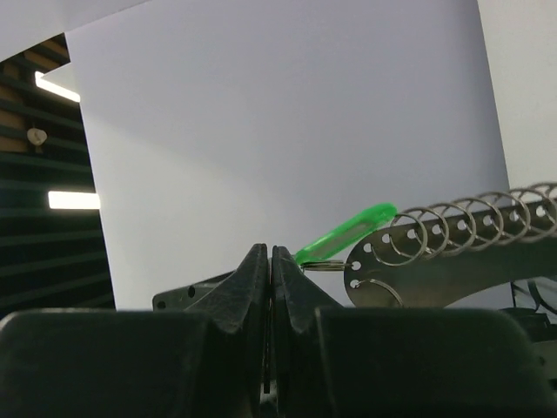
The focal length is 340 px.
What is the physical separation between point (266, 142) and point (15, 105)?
7.822ft

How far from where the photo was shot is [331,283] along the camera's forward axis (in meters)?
0.732

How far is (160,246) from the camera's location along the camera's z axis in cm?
82.7

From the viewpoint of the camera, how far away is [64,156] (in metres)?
2.591

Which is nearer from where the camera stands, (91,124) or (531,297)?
(531,297)

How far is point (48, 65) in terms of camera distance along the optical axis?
8.353 ft

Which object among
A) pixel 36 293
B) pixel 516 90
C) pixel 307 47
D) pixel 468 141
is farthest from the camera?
pixel 36 293

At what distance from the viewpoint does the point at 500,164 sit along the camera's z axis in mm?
660

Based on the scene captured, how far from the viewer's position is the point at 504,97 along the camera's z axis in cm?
58.7

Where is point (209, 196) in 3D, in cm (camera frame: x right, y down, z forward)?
(-15.7, -2.6, 79.8)

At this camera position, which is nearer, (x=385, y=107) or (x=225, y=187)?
(x=385, y=107)

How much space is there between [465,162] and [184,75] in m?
0.649

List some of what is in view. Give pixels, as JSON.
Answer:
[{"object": "flat silver plate", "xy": [435, 261]}, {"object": "green tag", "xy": [344, 233]}]

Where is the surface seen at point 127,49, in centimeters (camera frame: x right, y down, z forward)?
(-37.1, -39.4, 84.3)

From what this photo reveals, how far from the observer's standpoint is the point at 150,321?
0.107ft

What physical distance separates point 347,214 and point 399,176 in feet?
0.435

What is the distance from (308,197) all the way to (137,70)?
529 millimetres

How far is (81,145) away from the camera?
268.0 centimetres
